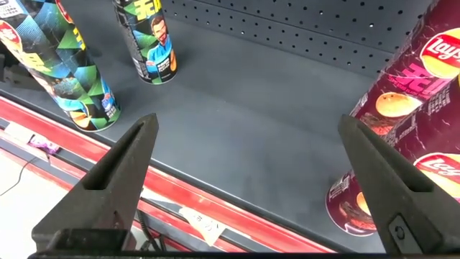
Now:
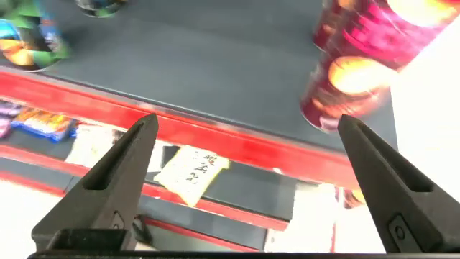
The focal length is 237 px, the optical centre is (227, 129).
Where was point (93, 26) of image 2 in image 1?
[145, 90]
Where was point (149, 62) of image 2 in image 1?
[188, 133]
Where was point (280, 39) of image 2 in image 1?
[314, 120]
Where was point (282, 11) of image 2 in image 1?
[319, 88]
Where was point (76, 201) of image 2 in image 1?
on the gripper
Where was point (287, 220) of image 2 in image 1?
out of view
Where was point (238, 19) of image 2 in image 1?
[275, 93]
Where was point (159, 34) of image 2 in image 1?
[201, 103]
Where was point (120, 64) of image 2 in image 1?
[163, 132]
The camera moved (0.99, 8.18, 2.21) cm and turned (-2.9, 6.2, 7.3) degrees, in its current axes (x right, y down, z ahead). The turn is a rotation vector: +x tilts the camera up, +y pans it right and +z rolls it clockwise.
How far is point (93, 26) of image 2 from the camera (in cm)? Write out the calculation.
Same point in image 1: (145, 90)
Lens distortion: small
Without the rotation = (145, 90) rotated by (2.9, -6.2, -7.3) degrees = (109, 89)
Parallax in y = 89 - 26 = 63 px
Pixels from centre = 89 - 129 = -40 px
Depth = (focal length * move down - pixels from centre * move ahead) / parallax = (237 * 8.18 - (-40) * 2.21) / 63 = (1938.66 - (-88.4)) / 63 = 2027.06 / 63 = 32.2 cm
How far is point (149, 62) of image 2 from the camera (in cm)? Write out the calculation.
Same point in image 1: (188, 133)
Lens distortion: small
Without the rotation = (188, 133) rotated by (2.9, -6.2, -7.3) degrees = (161, 128)
Parallax in y = 128 - 62 = 66 px
Pixels from centre = 128 - 129 = -1 px
Depth = (focal length * move down - pixels from centre * move ahead) / parallax = (237 * 8.18 - (-1) * 2.21) / 66 = (1938.66 - (-2.21)) / 66 = 1940.87 / 66 = 29.4 cm
